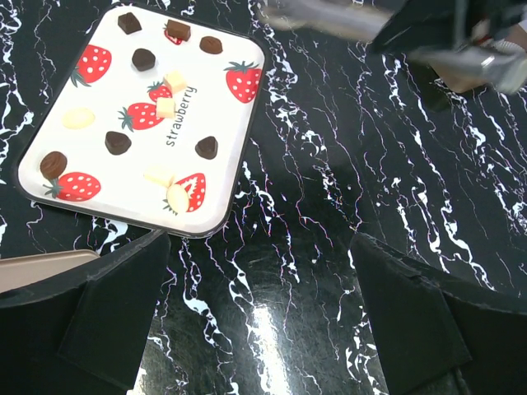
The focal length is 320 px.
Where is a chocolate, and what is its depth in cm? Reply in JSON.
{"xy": [53, 164], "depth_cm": 39.2}
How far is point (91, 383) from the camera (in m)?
0.09
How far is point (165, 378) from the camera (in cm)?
34.3
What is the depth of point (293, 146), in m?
0.48
